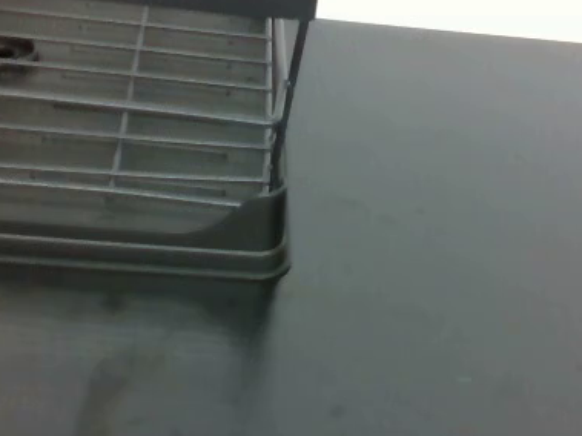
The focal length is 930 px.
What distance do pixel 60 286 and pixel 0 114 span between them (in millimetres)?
128

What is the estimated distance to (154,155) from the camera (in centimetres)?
48.4

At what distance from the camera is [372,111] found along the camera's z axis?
57.1 cm

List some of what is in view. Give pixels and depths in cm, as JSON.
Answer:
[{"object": "rack", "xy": [105, 234], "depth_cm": 43.2}]

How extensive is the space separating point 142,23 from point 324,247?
0.690 ft

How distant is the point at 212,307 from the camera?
1.353 ft

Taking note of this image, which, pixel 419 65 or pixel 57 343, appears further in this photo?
pixel 419 65

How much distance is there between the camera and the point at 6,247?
1.376ft

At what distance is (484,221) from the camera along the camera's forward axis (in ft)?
1.634

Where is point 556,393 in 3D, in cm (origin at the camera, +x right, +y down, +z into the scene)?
(11.6, 7.7, 40.4)

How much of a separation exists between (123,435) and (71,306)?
0.074 m

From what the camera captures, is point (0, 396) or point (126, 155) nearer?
point (0, 396)

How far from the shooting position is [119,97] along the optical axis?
522 mm

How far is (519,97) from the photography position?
2.016 ft

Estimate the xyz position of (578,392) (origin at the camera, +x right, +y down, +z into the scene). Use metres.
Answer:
(0.126, 0.077, 0.407)

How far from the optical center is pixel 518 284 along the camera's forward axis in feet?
1.509

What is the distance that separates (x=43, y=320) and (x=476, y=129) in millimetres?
301

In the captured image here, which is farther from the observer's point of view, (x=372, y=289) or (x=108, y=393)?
(x=372, y=289)
